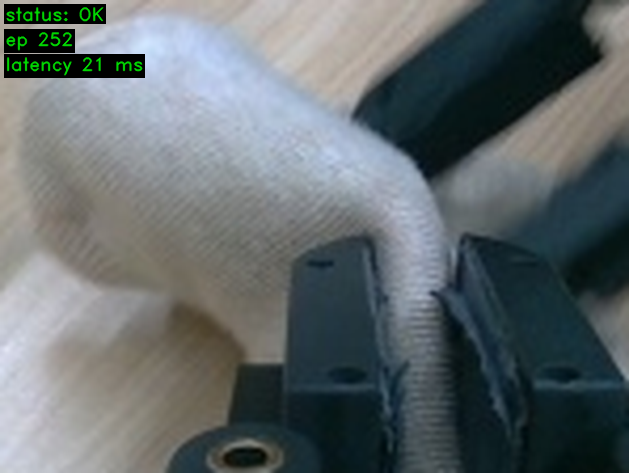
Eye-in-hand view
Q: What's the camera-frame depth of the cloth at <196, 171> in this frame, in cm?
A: 10.0
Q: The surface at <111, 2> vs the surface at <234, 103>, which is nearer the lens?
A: surface at <234, 103>
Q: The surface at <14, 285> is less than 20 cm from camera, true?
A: yes
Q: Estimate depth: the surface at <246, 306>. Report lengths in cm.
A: 10.7
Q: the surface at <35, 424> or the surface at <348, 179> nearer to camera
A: surface at <348, 179>
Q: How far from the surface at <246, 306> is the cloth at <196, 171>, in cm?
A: 1.7
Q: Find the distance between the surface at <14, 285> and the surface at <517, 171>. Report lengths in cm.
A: 10.2
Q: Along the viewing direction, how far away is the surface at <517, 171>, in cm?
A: 19.1
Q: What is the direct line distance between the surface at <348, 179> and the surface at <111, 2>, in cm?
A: 12.5
